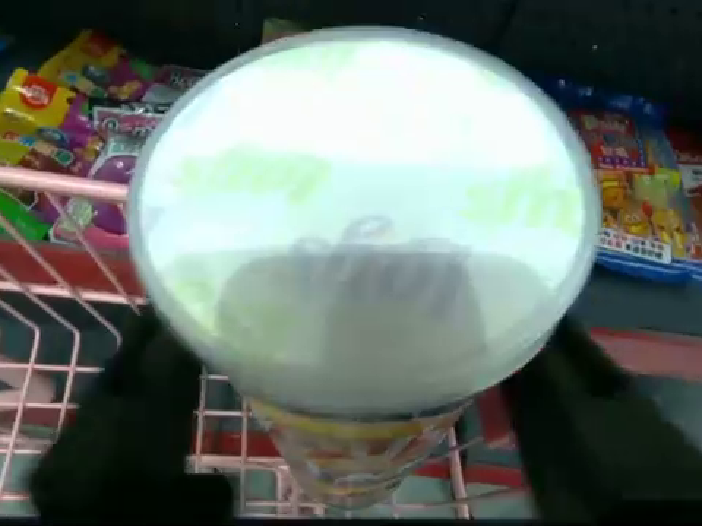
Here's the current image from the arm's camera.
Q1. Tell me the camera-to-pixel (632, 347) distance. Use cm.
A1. 43

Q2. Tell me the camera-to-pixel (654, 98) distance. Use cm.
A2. 57

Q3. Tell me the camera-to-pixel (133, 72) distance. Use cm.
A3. 48

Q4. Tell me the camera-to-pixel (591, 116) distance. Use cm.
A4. 53

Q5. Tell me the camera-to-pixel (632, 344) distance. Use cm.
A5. 43

